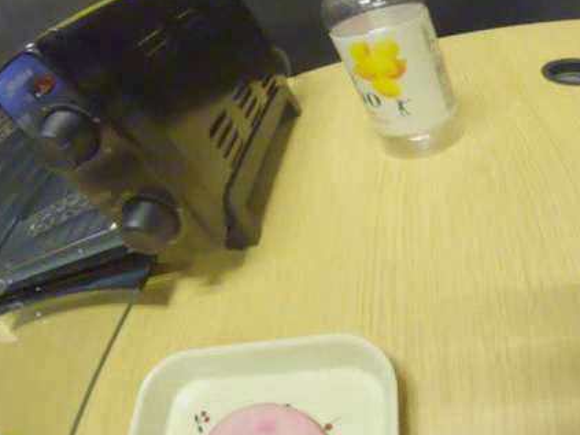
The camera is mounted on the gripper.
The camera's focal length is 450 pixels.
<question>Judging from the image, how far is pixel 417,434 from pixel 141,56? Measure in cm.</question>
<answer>They're about 26.1 cm apart.</answer>
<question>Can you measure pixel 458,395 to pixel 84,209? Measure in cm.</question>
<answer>It comes to 39.3 cm.</answer>
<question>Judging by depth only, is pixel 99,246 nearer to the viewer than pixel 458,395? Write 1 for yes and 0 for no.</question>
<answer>0</answer>
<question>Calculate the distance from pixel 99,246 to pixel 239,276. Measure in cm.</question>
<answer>12.2 cm or so.</answer>
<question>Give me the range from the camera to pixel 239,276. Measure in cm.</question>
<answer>It's about 27.6 cm away.</answer>
